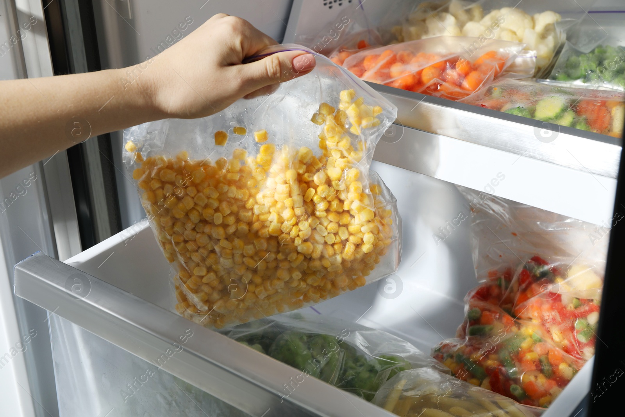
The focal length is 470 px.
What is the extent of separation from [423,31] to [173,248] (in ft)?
2.26

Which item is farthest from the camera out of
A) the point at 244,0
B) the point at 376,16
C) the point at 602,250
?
the point at 376,16

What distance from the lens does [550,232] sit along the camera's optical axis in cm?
78

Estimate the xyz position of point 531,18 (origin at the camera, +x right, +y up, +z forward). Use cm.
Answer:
(43, 38, 93)

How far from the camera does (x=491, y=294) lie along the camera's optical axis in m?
0.82

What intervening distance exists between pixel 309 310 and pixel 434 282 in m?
0.35

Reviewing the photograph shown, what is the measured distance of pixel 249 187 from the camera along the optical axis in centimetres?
62

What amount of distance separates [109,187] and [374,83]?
0.51 meters

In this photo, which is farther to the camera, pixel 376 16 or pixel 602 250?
pixel 376 16

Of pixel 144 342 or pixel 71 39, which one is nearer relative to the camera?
pixel 144 342

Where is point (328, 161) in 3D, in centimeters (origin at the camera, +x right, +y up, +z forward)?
(2, 6, 63)

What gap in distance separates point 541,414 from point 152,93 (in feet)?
1.80

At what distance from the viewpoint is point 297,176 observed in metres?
0.62

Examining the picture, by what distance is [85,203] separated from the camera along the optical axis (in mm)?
866

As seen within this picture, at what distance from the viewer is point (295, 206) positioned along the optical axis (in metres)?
0.61

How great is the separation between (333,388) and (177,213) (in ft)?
0.98

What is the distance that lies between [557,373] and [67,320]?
661mm

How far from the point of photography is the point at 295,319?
75 cm

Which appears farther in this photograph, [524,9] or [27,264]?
[524,9]

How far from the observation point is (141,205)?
878 mm

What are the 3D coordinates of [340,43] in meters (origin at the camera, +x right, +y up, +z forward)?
(0.06, 0.34, 0.97)

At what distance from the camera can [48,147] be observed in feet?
1.78

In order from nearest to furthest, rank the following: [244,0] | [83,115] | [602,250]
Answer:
[83,115] → [602,250] → [244,0]
